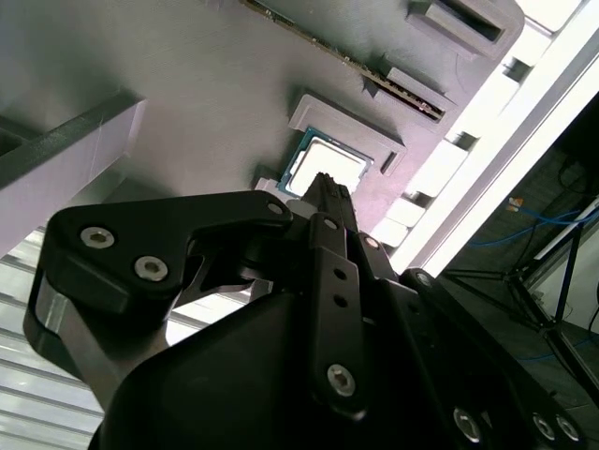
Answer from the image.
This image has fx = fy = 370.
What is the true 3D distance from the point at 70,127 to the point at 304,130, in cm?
9.8 centimetres

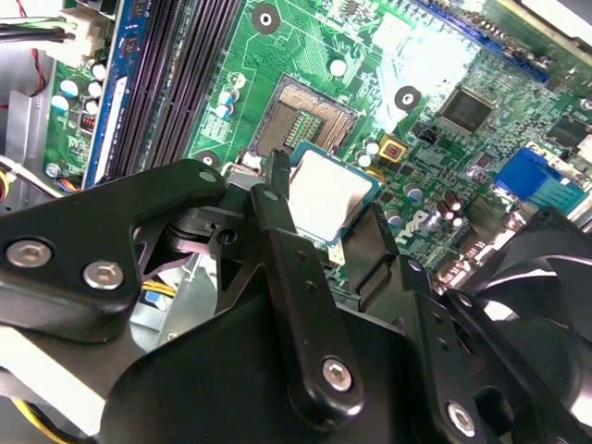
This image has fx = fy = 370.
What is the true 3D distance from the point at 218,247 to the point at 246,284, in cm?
2.1 centimetres

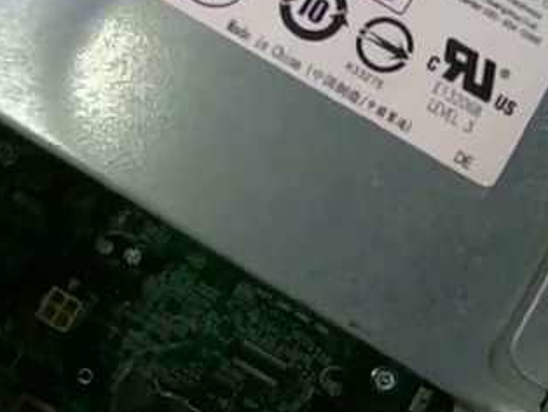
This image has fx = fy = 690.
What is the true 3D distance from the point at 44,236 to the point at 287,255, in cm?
16.0 centimetres

